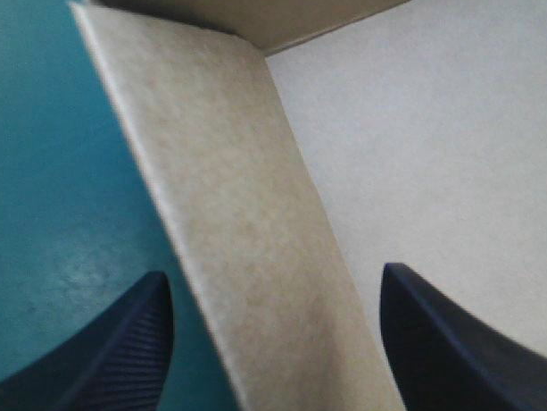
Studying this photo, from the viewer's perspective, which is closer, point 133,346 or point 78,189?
point 133,346

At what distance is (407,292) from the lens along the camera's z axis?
0.329 ft

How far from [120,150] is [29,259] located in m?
0.064

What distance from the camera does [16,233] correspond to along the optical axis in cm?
19.7

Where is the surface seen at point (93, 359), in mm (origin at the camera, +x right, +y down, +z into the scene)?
(-31, 26, 77)

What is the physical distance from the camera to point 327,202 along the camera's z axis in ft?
0.624

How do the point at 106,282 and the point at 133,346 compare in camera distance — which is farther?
the point at 106,282

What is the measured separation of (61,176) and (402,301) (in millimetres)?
156

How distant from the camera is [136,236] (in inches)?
7.71

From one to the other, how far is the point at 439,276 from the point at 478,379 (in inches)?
5.16

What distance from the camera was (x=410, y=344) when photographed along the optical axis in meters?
0.100

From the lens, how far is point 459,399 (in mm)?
77

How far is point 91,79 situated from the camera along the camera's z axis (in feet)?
0.611

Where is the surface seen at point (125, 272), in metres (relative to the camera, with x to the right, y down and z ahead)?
(-0.066, 0.030, 0.198)

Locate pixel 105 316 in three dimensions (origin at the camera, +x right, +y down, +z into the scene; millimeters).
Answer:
(-34, 23, 92)

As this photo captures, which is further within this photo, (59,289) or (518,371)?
(59,289)

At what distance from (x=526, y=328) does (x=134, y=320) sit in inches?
6.93

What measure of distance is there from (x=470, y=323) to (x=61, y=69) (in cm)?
18.0

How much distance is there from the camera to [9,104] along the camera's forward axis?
7.41 inches

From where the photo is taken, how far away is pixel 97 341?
0.083 m

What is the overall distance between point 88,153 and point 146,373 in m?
0.121
